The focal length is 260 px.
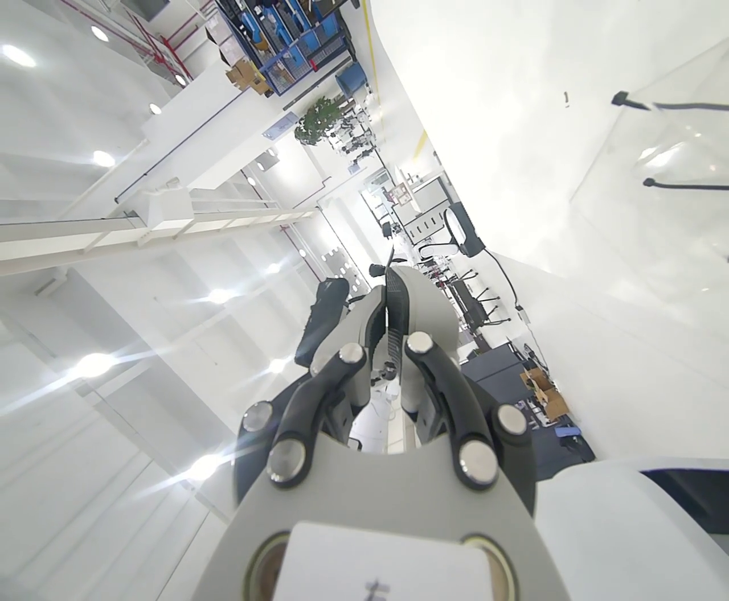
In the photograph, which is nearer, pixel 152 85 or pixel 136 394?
pixel 136 394

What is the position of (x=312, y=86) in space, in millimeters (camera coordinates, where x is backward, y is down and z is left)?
(-4094, -3138, 1194)

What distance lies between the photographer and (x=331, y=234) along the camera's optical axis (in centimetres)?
735.2

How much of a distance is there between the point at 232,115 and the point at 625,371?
598.3 cm

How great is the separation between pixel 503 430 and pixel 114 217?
20.929 ft

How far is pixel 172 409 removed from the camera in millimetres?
4197

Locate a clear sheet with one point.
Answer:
[655, 148]

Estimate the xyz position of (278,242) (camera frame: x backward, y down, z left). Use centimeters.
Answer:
(-718.8, -110.4, 306.9)

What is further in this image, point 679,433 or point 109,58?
point 109,58

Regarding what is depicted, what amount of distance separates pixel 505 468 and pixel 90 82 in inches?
273.76

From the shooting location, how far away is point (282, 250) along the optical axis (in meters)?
7.187

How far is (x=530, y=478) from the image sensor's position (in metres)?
0.059

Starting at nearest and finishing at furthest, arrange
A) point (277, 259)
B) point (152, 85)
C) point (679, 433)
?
point (679, 433)
point (152, 85)
point (277, 259)

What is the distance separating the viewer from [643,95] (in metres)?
0.150

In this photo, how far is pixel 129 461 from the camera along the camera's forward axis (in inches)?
150.21

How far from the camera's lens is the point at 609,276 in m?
0.268

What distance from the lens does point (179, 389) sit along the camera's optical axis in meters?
4.118

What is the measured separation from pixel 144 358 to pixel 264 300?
88.55 inches
